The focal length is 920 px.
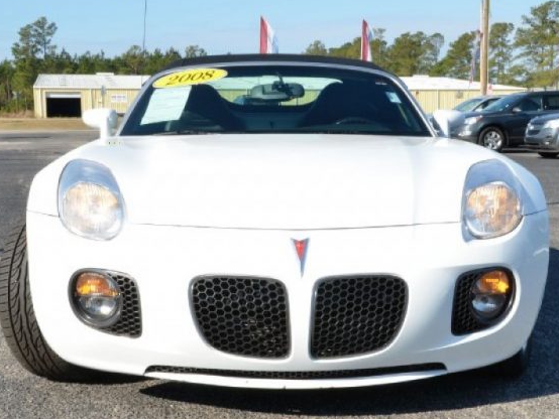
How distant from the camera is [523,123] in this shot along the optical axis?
21592 millimetres

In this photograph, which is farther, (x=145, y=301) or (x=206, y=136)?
(x=206, y=136)

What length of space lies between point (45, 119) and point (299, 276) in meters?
68.1

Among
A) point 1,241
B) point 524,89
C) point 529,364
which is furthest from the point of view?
point 524,89

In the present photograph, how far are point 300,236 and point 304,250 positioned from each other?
0.16ft

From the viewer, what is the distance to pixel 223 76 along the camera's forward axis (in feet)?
15.3

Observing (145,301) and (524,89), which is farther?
(524,89)

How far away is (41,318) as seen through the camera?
314 cm

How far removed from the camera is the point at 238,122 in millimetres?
4367

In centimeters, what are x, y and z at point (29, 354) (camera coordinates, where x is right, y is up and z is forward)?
(-90, -52, 333)

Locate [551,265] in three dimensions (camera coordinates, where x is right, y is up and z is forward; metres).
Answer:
(1.83, -0.38, 6.14)

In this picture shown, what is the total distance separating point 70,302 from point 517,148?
22.4 m

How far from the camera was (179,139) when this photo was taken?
3.84 metres

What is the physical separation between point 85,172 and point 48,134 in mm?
37089

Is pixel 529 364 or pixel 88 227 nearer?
pixel 88 227

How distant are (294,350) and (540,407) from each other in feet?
3.09

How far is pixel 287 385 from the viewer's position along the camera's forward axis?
2920 millimetres

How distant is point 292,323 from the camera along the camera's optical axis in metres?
2.85

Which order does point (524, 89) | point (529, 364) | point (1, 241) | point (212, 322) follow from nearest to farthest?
point (212, 322), point (529, 364), point (1, 241), point (524, 89)

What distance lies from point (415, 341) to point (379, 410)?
343 mm

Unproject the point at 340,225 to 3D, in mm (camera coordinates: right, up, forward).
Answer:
(195, -50, 2935)

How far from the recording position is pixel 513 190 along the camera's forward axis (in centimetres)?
325

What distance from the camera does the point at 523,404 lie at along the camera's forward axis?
319 centimetres
